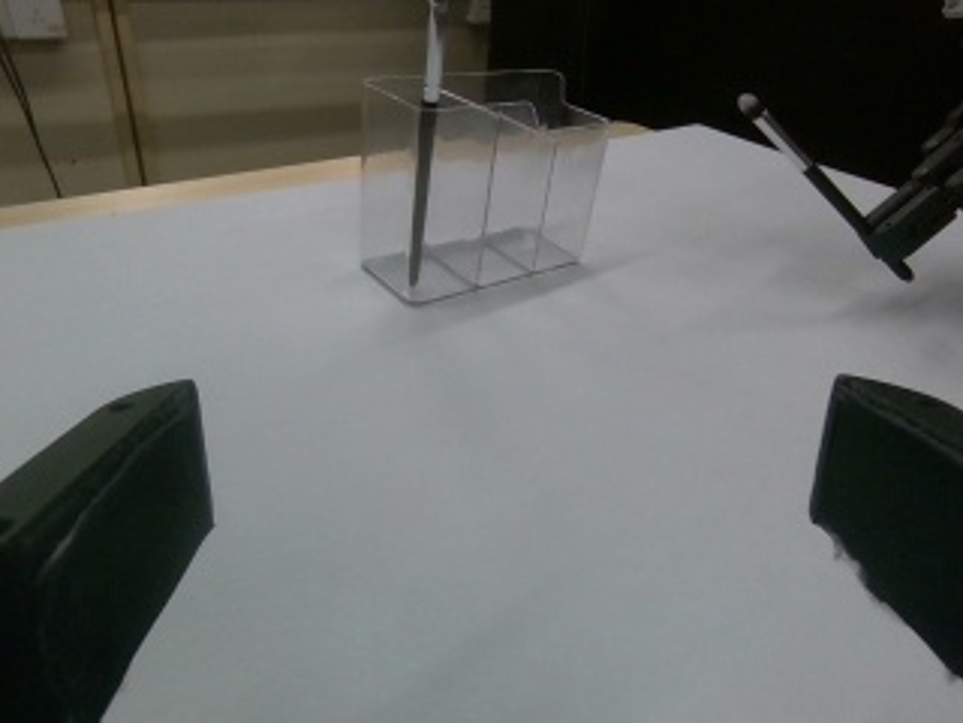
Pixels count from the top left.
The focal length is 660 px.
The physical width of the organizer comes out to thirteen centimetres.
